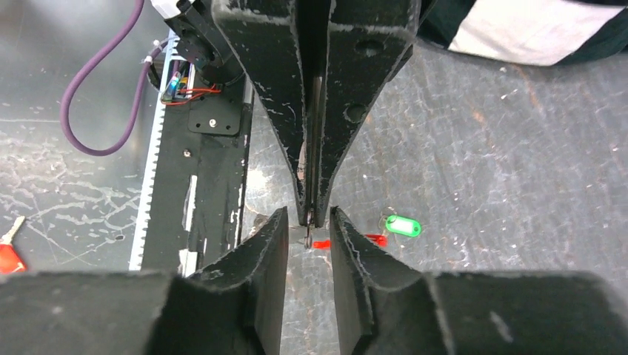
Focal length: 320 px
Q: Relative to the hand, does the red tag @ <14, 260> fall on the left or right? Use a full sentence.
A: To bring the tool in line with the red tag @ <14, 260>, nudge it left.
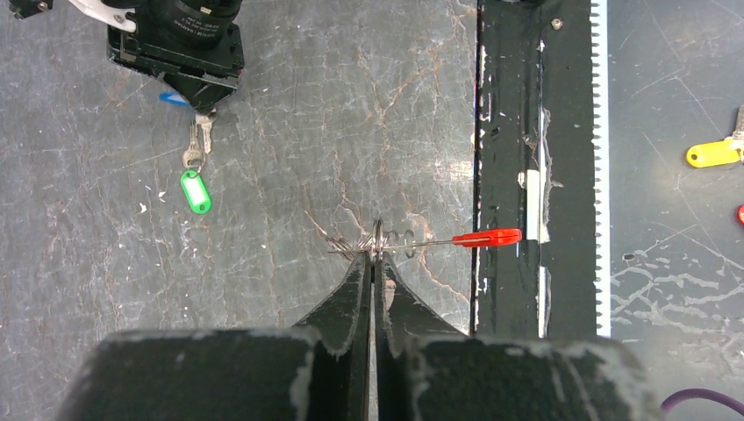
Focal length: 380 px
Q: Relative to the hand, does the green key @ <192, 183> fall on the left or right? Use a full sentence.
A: To bring the tool in line with the green key @ <192, 183>, nudge it left.
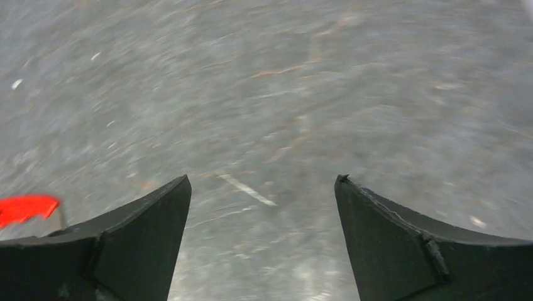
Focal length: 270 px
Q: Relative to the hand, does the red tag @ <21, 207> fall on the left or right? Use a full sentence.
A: To bring the tool in line with the red tag @ <21, 207>, nudge it left.
